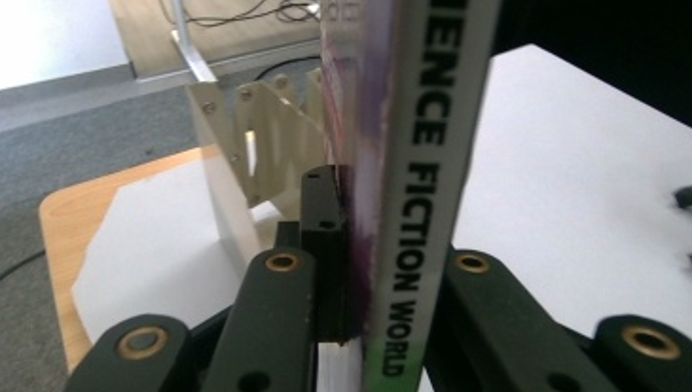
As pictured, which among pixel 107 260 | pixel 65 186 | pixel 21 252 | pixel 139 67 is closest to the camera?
pixel 107 260

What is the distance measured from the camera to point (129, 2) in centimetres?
220.9

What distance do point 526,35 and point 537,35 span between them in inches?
2.59

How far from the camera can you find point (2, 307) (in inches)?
39.53

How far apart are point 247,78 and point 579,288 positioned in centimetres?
173.4

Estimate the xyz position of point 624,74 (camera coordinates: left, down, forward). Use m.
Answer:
(-0.801, -0.349, 1.222)

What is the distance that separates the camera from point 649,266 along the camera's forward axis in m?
0.428

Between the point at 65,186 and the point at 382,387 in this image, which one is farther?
the point at 65,186

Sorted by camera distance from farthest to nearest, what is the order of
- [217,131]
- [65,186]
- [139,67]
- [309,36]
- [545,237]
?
[309,36] → [139,67] → [65,186] → [545,237] → [217,131]

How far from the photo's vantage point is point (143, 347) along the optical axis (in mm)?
59

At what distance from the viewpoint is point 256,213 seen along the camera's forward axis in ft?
1.360

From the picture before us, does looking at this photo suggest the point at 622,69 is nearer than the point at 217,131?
No

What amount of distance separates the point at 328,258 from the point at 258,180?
31.4 cm

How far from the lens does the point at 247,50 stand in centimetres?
204.4

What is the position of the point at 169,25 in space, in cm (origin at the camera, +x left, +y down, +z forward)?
(90.0, -86.9, 207.2)

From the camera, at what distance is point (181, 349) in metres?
0.058

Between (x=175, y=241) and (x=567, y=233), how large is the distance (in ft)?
1.342

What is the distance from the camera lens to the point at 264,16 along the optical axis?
230.0 centimetres

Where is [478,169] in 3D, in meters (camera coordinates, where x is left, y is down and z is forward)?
(-0.160, -0.032, 0.506)

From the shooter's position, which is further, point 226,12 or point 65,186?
point 226,12

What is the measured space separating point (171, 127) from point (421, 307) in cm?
166.5

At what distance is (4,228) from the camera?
117.4 centimetres

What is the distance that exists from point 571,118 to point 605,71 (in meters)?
0.868
